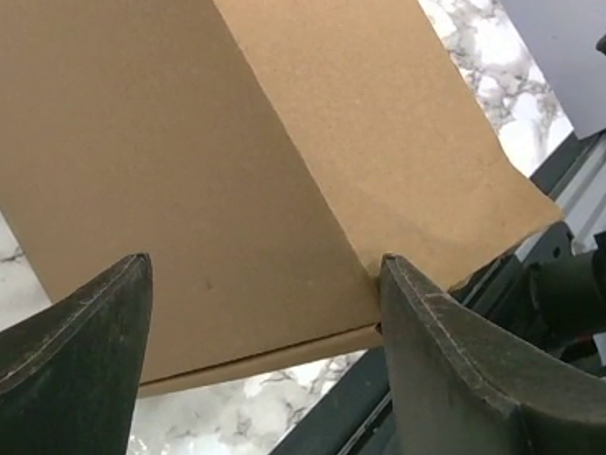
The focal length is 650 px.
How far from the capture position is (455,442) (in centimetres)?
8.3

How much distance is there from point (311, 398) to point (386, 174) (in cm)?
23.1

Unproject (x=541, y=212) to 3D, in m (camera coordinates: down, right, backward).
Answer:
(-0.004, 0.064, -0.175)

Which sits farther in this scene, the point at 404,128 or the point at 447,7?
the point at 447,7

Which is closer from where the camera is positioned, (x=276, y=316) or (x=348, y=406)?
(x=276, y=316)

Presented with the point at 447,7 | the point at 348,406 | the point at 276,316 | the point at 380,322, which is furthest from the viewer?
the point at 447,7

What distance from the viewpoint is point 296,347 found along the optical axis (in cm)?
17.9

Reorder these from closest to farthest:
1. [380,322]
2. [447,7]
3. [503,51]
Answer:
[380,322]
[447,7]
[503,51]

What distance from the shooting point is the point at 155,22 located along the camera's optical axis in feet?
0.534

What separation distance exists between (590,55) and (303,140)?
26.11 inches

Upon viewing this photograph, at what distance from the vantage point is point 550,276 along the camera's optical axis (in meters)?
0.510

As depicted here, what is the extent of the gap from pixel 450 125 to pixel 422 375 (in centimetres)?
8.7

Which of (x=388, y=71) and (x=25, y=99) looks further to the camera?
(x=25, y=99)

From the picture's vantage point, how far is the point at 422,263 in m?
0.156

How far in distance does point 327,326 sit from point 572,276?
385 mm

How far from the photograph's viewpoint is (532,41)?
73.1 centimetres

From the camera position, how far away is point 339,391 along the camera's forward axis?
1.242 ft

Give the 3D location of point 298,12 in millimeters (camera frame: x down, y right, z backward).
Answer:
(-53, -1, -157)

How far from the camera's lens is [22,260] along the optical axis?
282 mm

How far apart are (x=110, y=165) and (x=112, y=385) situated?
0.334 ft

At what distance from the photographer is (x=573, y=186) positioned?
2.153ft

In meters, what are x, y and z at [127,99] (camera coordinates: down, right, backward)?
(-0.037, -0.051, -0.184)

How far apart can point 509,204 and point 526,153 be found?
47.2 centimetres
